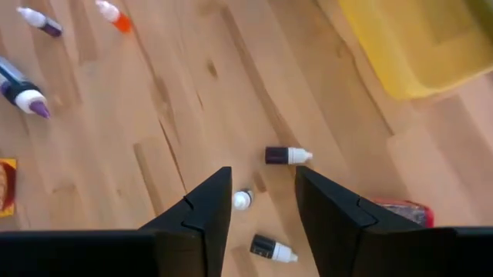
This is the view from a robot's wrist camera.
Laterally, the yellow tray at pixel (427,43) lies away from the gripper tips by 182 mm right.
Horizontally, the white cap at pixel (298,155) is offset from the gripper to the right.
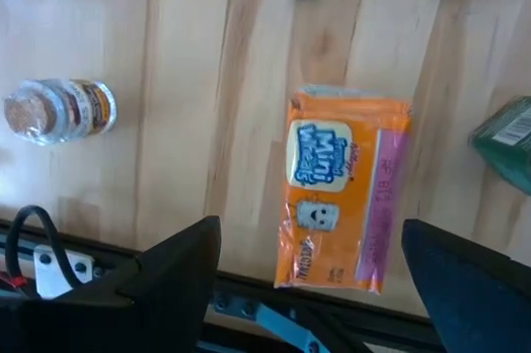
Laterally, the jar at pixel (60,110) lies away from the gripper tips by 143 mm left.
